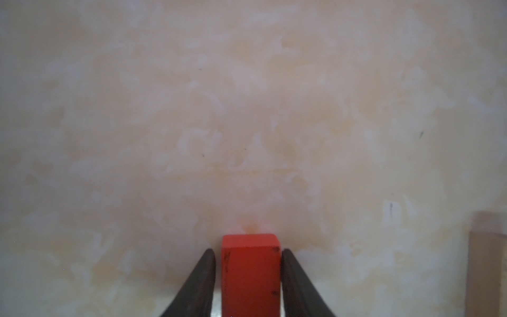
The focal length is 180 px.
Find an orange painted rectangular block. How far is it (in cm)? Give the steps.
Position in the image: (250, 252)
Edge pixels: (222, 275), (280, 275)
Apparent size = 280 − 222 = 58 px
Real size ≈ 2.8 cm
Distance = focal length × real size ÷ apparent size = 180 × 2.8 ÷ 58 = 8.7 cm
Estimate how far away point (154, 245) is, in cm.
9.8
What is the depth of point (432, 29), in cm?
11.5
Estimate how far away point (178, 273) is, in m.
0.098
